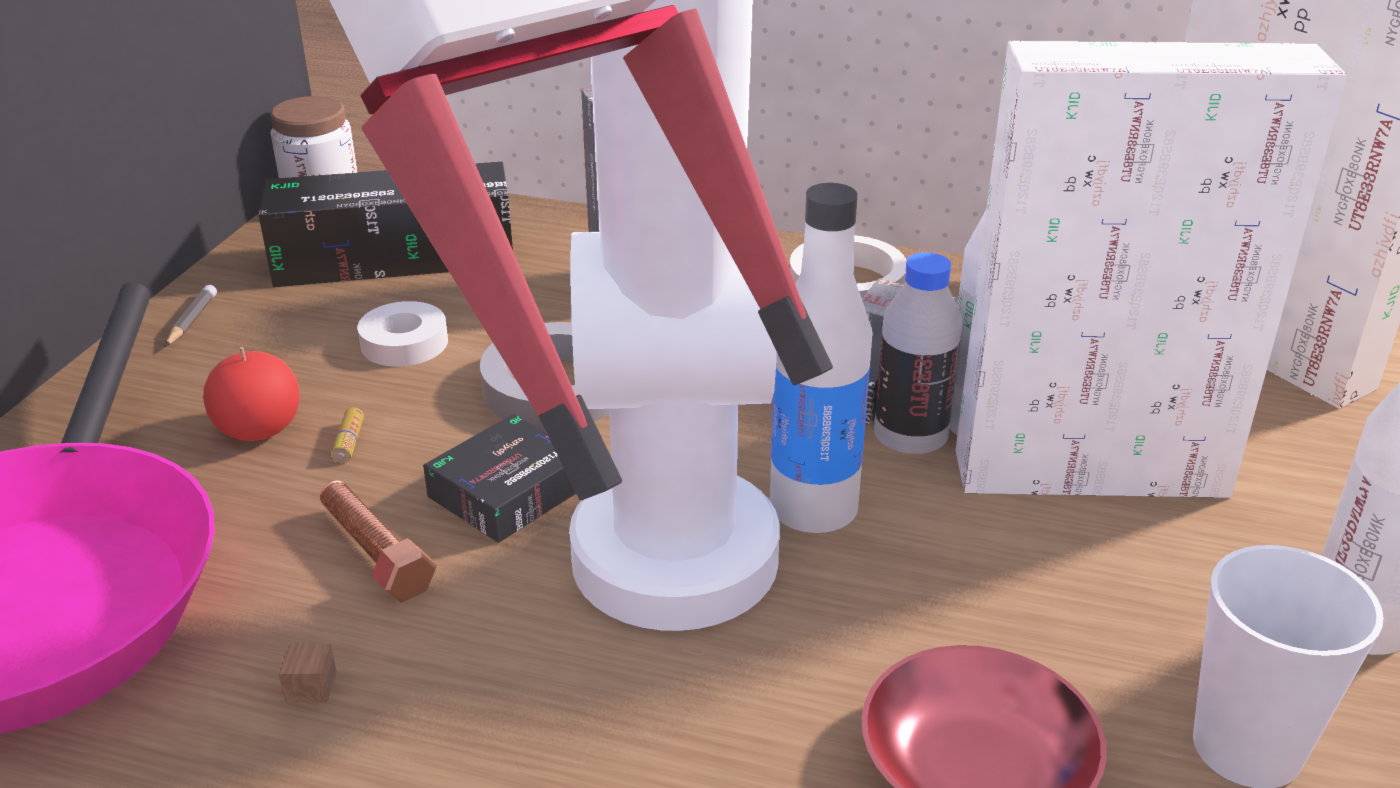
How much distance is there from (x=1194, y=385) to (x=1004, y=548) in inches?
6.34

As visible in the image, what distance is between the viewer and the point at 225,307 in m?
1.149

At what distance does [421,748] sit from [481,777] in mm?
41

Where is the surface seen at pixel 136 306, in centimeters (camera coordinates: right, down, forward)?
(-41.8, -6.5, 101.7)

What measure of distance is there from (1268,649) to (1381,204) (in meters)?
0.421

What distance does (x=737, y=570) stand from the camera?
0.821 metres

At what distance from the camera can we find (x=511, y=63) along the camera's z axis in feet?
1.179

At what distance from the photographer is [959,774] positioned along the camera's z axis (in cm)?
73.2

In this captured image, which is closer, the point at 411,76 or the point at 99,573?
the point at 411,76

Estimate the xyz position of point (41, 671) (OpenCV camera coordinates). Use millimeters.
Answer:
(-381, 161, 795)

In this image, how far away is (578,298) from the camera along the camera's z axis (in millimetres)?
727

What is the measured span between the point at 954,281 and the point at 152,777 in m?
0.747

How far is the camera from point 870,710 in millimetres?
742

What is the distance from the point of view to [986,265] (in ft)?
2.854

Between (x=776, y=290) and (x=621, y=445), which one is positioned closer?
(x=776, y=290)

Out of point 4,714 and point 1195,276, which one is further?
point 1195,276

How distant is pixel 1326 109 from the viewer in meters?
0.779
